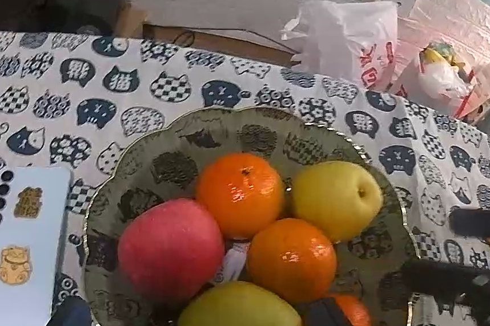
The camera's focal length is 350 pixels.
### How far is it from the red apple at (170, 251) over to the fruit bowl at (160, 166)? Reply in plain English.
approx 120 mm

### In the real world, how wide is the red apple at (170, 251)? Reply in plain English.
69 mm, roughly.

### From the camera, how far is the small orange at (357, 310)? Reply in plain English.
Looks like 213 mm.

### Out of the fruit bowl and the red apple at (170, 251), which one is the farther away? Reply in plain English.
The fruit bowl is further away.

